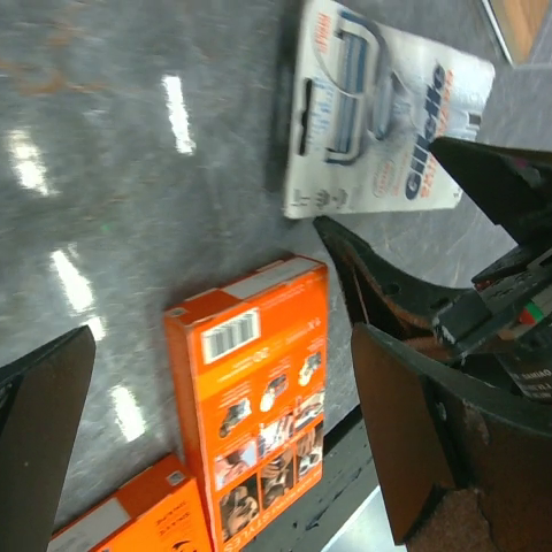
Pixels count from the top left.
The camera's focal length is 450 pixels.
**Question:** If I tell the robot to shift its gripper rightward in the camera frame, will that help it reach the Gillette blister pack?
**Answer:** yes

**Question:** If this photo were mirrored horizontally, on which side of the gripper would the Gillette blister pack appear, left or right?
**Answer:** left

